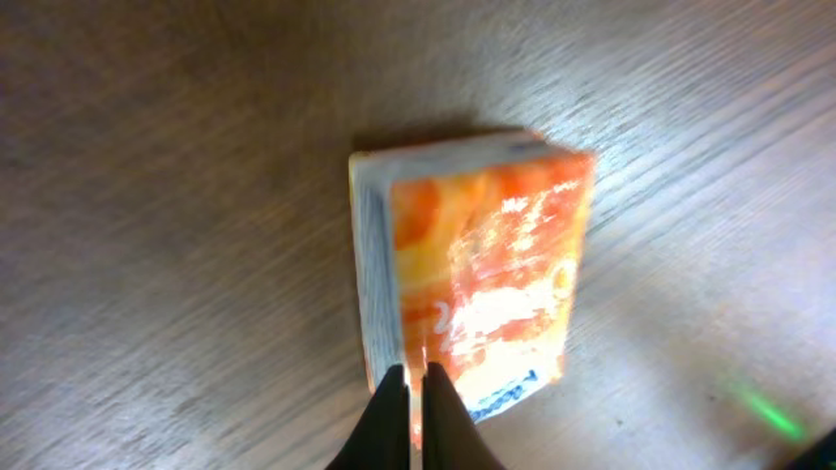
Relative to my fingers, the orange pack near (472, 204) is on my right.
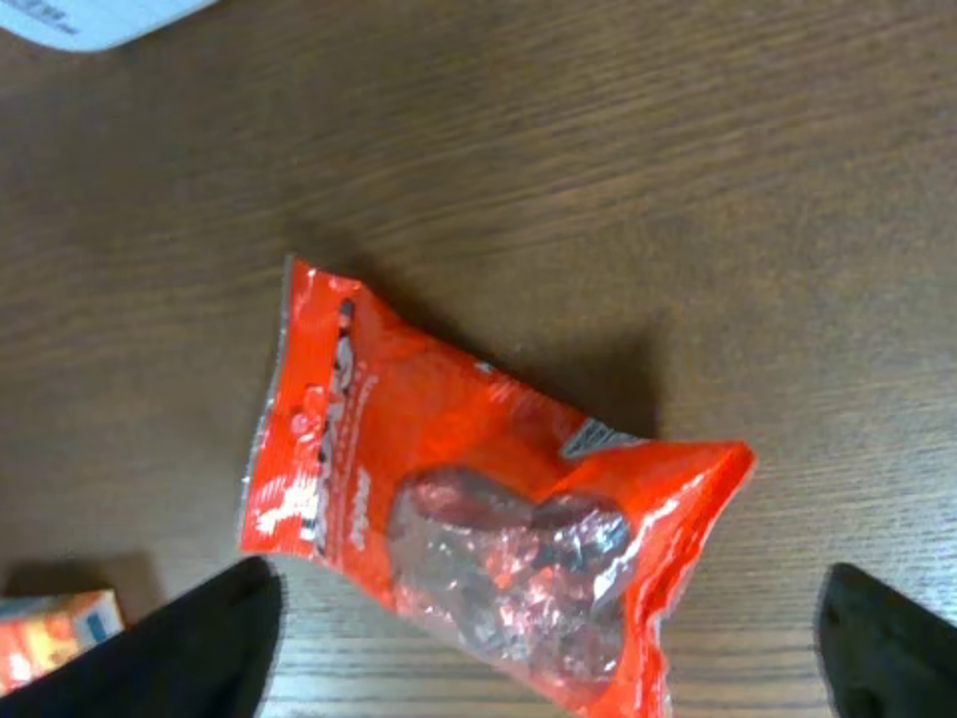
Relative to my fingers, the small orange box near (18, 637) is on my left.
